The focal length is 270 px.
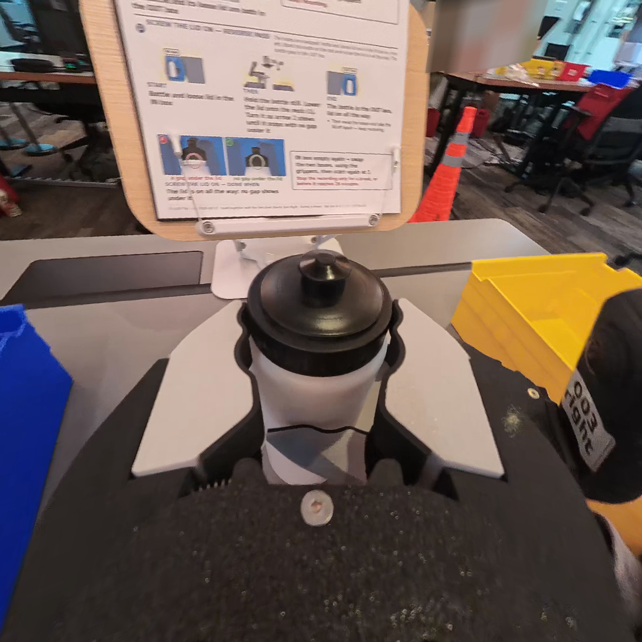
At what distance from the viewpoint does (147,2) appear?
23.9cm

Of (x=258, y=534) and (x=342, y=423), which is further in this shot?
(x=342, y=423)

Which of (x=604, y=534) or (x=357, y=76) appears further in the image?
(x=357, y=76)

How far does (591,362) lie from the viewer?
0.383 feet

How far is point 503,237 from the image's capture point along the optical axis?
59.8 cm

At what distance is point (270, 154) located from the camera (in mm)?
295

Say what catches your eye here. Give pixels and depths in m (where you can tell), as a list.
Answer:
- desk [104,333]: 0.346 m
- instruction board [264,114]: 0.284 m
- blue bin [27,417]: 0.224 m
- yellow bin [528,312]
- white bottle [314,399]: 0.118 m

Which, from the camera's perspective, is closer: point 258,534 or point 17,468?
point 258,534

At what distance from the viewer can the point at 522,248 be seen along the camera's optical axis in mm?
570

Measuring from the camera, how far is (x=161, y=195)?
279 mm

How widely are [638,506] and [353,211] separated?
36.0 centimetres

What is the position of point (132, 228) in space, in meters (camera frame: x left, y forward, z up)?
(1.198, 1.709, 0.589)

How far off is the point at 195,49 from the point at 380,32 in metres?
0.193

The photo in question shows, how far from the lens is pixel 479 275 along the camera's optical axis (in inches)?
13.73

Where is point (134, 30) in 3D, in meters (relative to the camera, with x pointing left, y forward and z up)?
(0.168, 0.242, 0.261)

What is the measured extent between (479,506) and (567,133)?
3.029m

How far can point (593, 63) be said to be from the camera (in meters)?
4.824

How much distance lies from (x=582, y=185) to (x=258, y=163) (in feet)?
12.374
